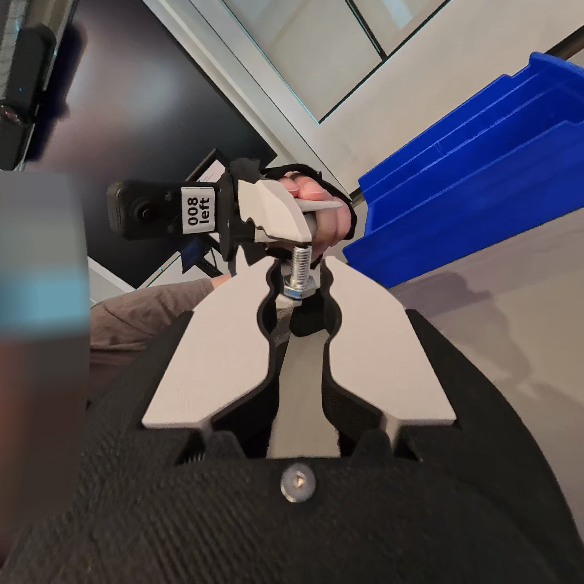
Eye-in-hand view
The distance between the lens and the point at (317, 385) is 42 cm.
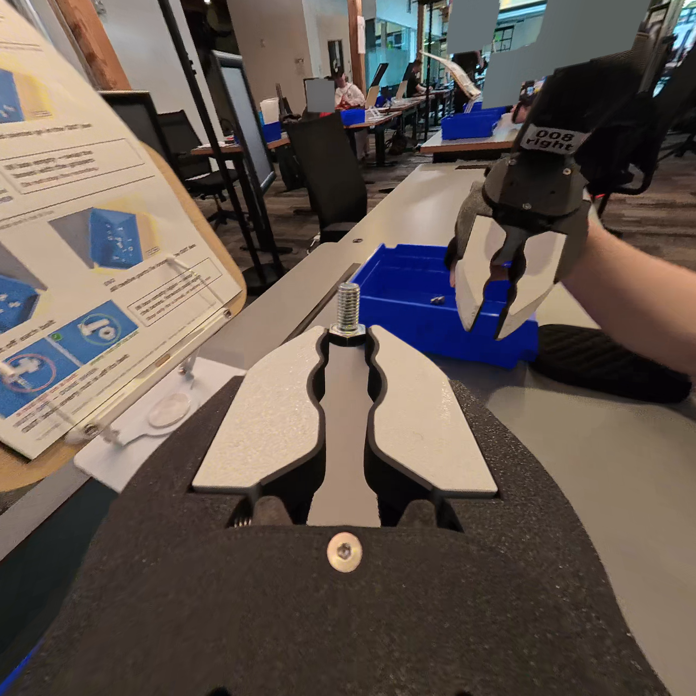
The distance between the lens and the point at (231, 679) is 4 cm.
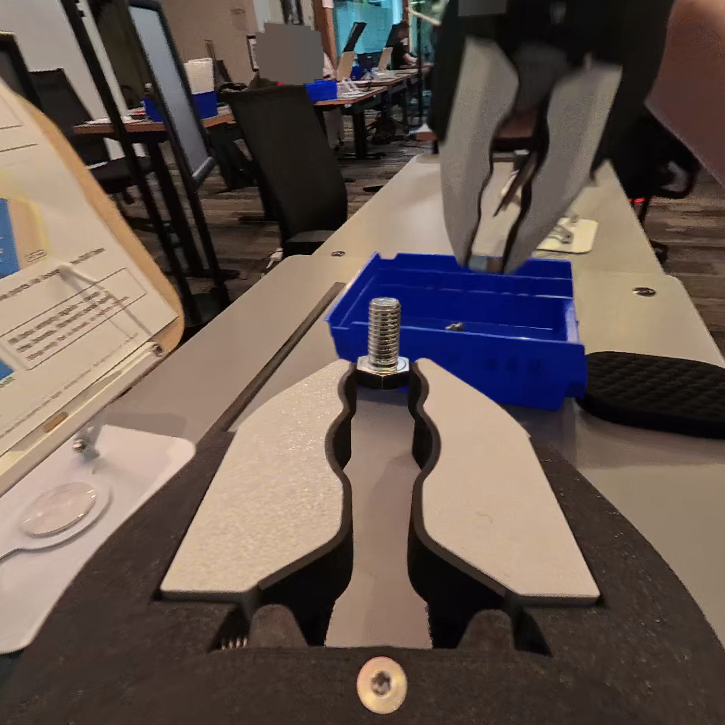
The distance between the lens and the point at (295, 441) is 9 cm.
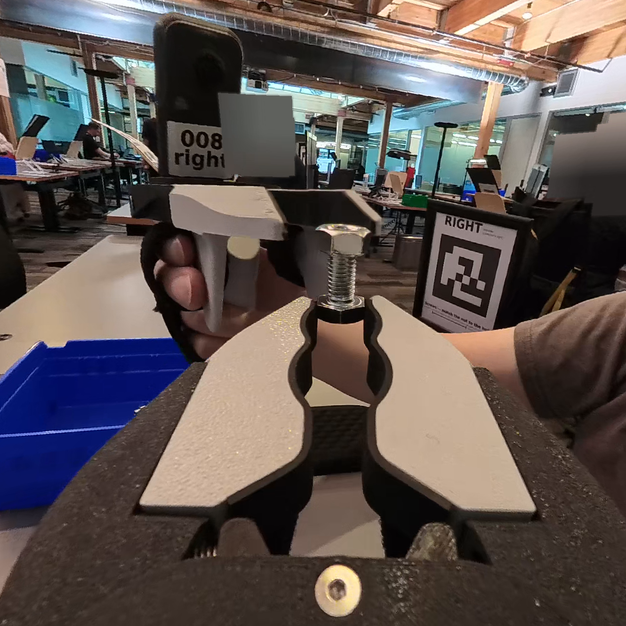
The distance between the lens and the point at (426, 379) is 9 cm.
